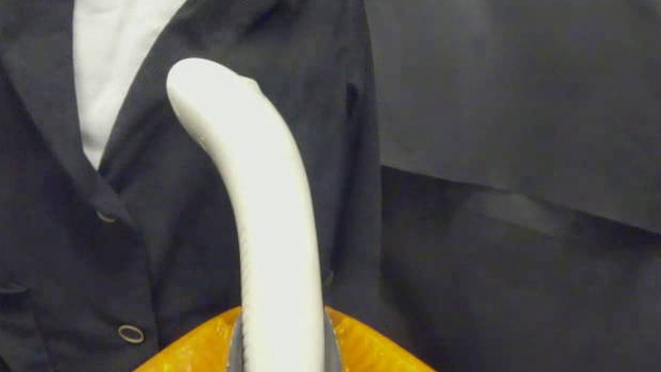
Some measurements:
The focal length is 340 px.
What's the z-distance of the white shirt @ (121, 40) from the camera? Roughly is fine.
I'd say 18 cm.
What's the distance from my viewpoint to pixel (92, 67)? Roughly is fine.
Looks like 17 cm.
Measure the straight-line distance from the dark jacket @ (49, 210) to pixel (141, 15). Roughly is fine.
It comes to 17 cm.
